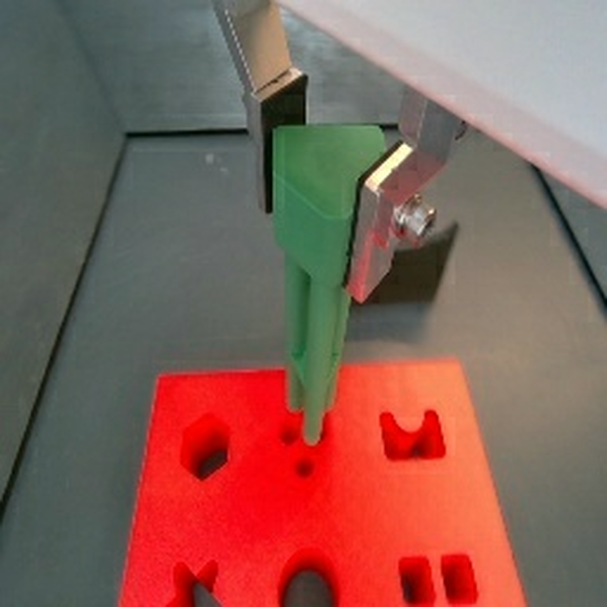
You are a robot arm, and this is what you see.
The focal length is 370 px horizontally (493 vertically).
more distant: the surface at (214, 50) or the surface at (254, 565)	The surface at (214, 50).
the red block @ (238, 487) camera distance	237 millimetres.
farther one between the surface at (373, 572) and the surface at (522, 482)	The surface at (522, 482).
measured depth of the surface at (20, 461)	296 millimetres.
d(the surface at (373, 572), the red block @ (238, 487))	90 millimetres.
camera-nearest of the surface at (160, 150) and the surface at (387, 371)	The surface at (387, 371).
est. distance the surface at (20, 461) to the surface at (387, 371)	297 millimetres.
